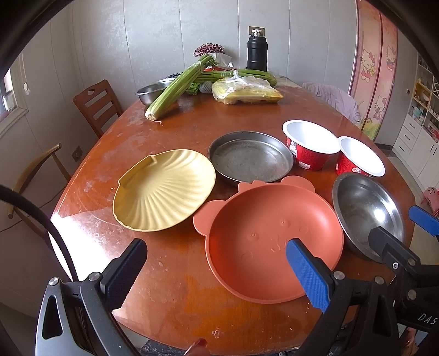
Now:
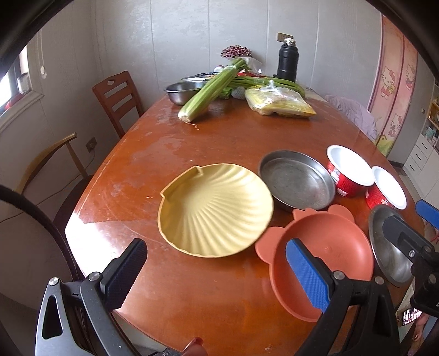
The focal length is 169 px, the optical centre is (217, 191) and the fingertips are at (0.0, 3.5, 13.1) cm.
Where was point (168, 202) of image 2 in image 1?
[124, 189]
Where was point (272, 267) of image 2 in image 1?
[207, 239]
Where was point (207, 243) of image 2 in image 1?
[154, 221]
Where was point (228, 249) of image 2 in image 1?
[169, 224]
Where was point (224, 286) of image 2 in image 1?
[169, 261]
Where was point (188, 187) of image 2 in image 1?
[144, 174]
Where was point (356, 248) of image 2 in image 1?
[319, 220]
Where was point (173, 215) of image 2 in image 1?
[127, 200]
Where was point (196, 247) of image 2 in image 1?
[143, 225]
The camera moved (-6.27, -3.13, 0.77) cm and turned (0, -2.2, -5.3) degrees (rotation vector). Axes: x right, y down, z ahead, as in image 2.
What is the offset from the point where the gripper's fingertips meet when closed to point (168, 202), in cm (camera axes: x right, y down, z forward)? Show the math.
Match in image 1: (124, 189)
Lens distortion: too large to triangulate
Depth by eye ≈ 22.3 cm
Right of the camera ≈ -6.7 cm
Down from the camera ≈ 1.5 cm
Offset = (right, down, depth) - fingertips = (-6.7, 1.5, 22.3) - (0.0, 3.5, 13.1) = (-6.7, -2.0, 9.2) cm
Is that point where the fingertips would close? no
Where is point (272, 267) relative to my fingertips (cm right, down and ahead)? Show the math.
Match in image 1: (207, 239)
Lens distortion: too large to triangulate
Depth by eye ≈ 15.0 cm
Right of the camera ≈ 5.4 cm
Down from the camera ≈ 7.6 cm
Offset = (right, down, depth) - fingertips = (5.4, 7.6, 15.0) - (0.0, 3.5, 13.1) = (5.4, 4.1, 1.9) cm
Is that point where the fingertips would close? no
